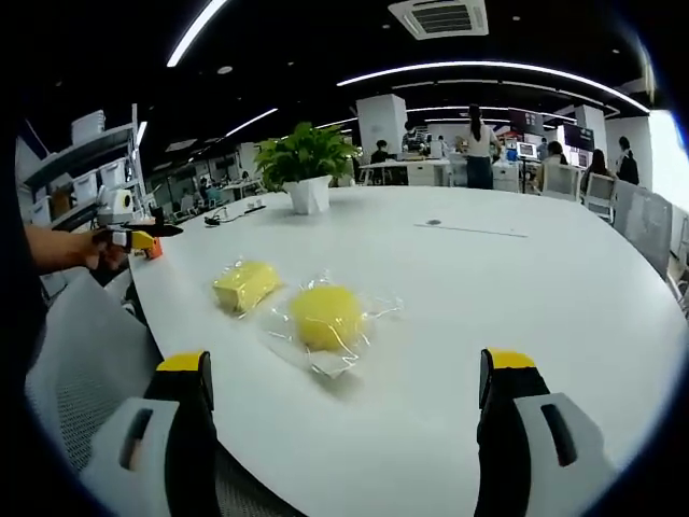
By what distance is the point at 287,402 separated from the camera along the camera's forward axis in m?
0.173

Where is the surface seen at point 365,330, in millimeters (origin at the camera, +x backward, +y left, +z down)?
(-252, -22, 87)

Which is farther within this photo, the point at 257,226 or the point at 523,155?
the point at 523,155

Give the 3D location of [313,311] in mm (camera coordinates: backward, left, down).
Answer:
(-242, 35, 62)

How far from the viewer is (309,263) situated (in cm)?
44.0

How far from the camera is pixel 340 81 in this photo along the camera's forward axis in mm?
3455

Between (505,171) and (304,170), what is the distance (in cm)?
279.5

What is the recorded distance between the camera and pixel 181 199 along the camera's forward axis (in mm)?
4837

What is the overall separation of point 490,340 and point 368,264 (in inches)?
9.75

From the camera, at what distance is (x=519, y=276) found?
0.928ft

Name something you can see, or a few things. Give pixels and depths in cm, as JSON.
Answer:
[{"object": "rectangular block", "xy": [245, 284], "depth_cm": 31.5}, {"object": "tabletop", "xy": [517, 292], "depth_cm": 25.3}, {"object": "round block", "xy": [325, 315], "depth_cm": 23.4}]

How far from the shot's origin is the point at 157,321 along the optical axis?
0.299 m

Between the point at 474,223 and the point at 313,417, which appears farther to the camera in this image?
the point at 474,223

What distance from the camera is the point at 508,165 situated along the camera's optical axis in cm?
225.9

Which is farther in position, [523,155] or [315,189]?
[523,155]

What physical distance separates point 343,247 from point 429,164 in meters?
2.838

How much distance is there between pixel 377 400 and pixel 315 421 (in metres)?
0.057

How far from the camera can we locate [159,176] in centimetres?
434.4
